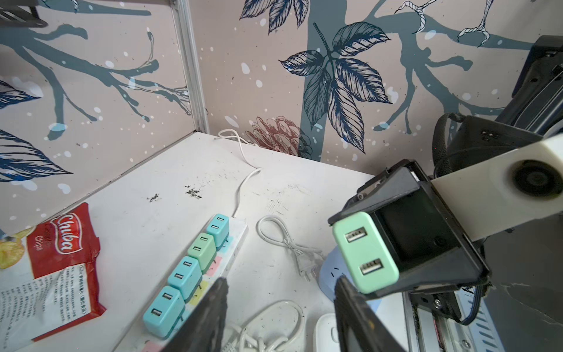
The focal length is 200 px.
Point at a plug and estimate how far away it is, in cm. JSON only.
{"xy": [165, 311], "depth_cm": 23.8}
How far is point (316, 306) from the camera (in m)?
0.320
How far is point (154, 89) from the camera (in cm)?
63.0
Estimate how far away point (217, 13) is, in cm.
58.9
